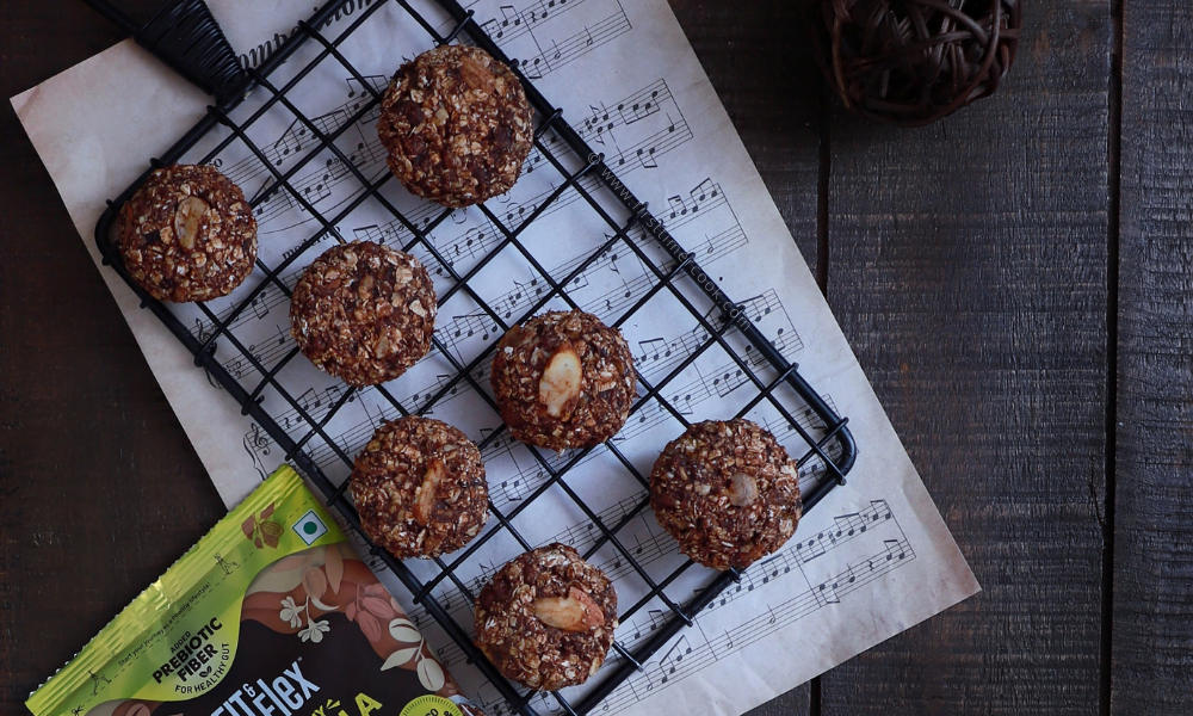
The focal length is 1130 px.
how wide would u say the cookie with almond on top at (563, 381) is
Answer in inches. Roughly is fine.

2 inches

will need to grip the baked oat cookie at (456, 125), how wide is it
A) 2 inches
B) 4 inches

A) 2 inches

Tell me the actual length of the whole almond at (561, 382). Answer in inches. Roughly is fine.

1 inch

